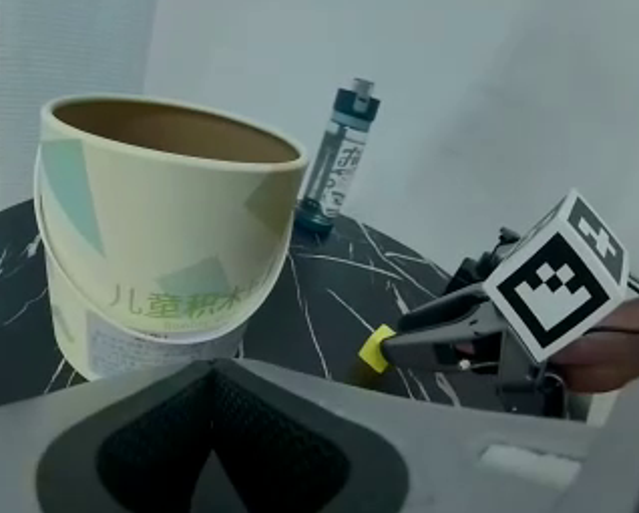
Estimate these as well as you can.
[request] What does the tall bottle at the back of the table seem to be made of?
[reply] It seems to be made of clear plastic or glass, with dark parts at the top and base.
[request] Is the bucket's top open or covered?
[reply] The bucket's top is open, with no lid on it.
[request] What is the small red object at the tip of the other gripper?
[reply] The small object at the tip of the other gripper is yellow, not red, and looks like a little block.
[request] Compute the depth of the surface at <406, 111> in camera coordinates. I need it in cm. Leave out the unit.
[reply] 66.9
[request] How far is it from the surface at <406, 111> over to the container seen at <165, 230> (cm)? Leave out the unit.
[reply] 68.9
